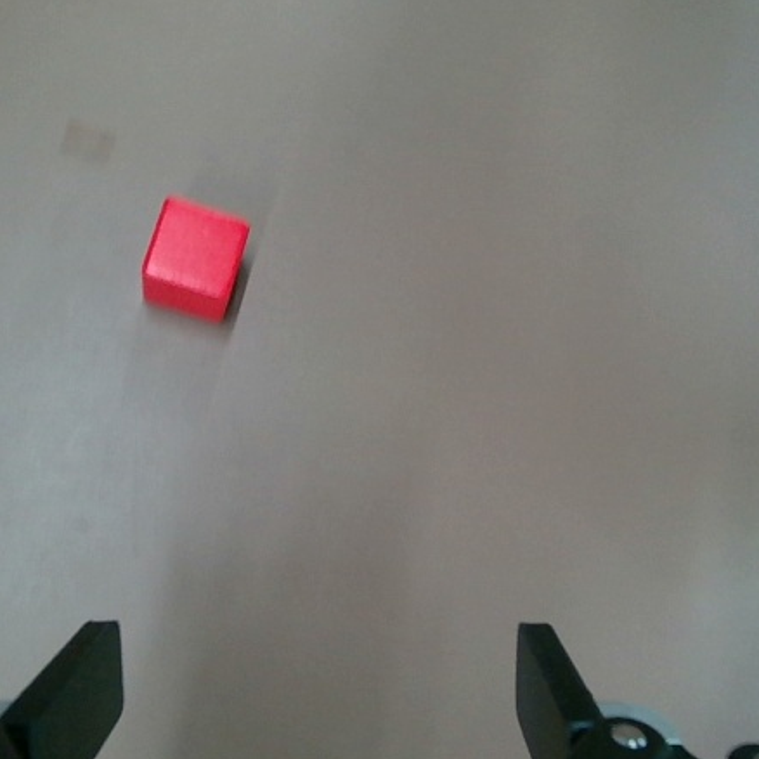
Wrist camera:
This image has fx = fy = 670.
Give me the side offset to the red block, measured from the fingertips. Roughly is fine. 3 inches to the left
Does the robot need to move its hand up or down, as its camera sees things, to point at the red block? up
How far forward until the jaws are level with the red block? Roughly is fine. 9 inches
